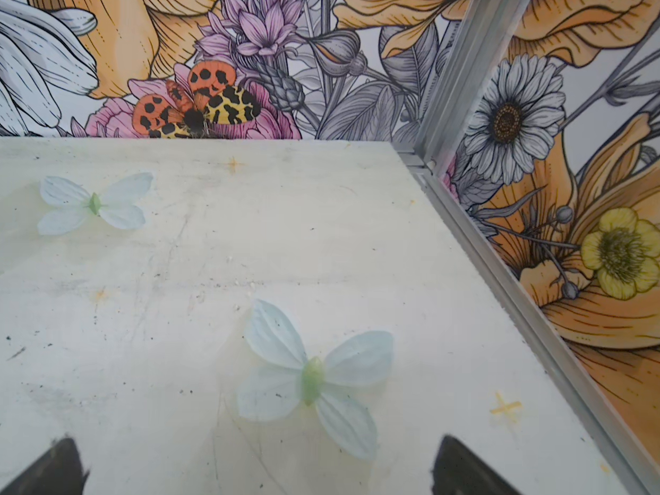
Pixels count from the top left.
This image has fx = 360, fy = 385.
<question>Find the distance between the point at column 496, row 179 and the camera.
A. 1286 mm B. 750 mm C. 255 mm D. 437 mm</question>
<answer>D</answer>
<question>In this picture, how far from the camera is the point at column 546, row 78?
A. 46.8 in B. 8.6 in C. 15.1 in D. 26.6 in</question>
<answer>C</answer>
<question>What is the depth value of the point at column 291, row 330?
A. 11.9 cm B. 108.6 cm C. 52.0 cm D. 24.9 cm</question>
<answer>D</answer>
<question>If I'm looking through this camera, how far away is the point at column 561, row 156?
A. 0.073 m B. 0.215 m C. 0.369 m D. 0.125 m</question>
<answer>C</answer>
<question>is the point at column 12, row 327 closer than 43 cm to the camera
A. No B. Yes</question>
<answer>B</answer>
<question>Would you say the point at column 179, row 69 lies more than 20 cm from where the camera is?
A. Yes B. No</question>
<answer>A</answer>
